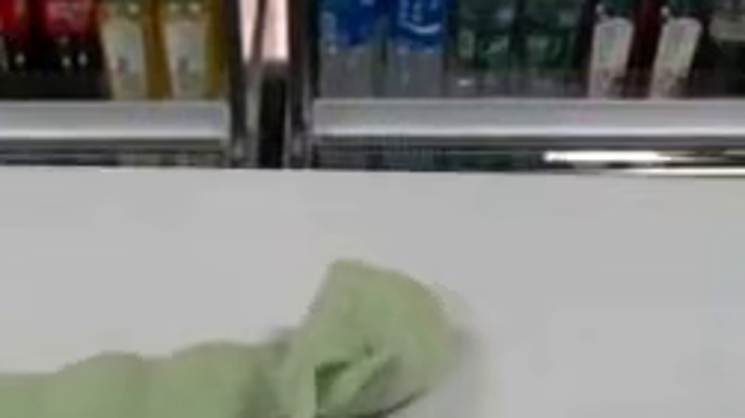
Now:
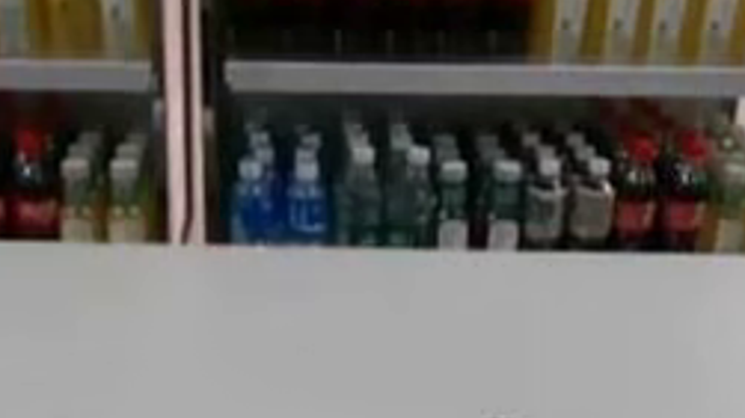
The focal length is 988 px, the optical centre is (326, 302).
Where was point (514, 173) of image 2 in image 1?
out of view
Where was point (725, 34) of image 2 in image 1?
out of view
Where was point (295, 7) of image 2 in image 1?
out of view
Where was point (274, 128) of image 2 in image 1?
out of view
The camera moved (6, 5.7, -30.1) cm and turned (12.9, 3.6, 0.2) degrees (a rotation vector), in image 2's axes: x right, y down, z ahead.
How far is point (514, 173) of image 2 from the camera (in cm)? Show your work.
Match in image 1: out of view, so can't triangulate
Depth ~ 144.4 cm
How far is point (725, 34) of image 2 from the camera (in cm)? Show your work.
Match in image 1: out of view, so can't triangulate
Depth ~ 138.9 cm
